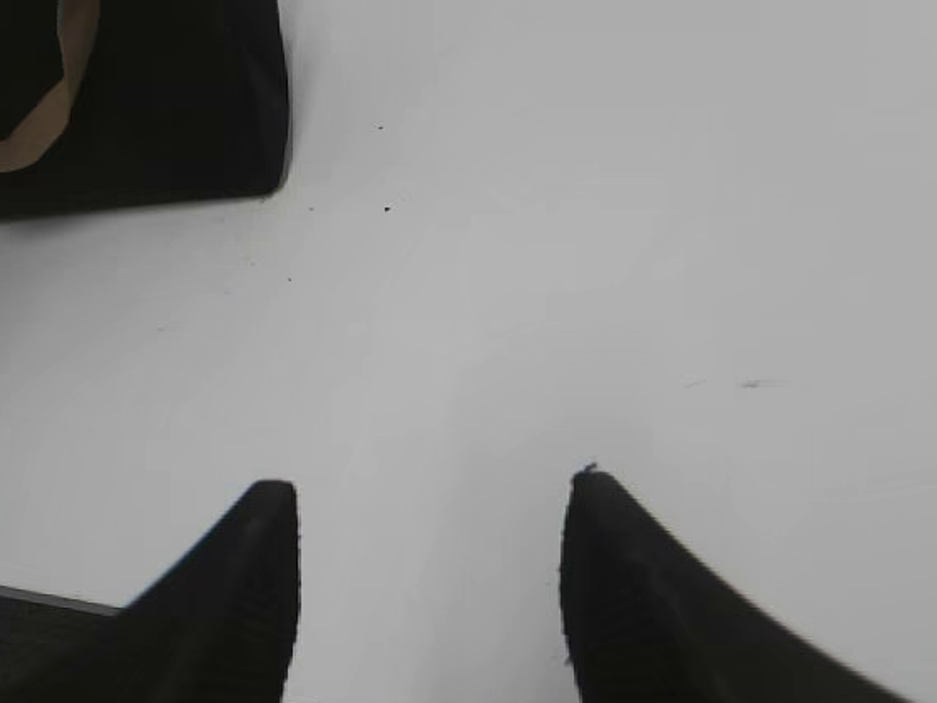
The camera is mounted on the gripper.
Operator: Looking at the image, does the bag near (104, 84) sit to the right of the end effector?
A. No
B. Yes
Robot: A
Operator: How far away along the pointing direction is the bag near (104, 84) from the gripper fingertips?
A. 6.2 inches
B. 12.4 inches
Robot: B
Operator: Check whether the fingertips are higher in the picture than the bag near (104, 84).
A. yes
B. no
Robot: B
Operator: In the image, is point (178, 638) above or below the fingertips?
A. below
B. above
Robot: A
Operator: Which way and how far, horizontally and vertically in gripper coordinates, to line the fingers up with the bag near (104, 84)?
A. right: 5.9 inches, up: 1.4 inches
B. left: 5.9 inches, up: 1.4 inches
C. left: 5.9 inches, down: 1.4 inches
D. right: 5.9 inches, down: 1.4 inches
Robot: B
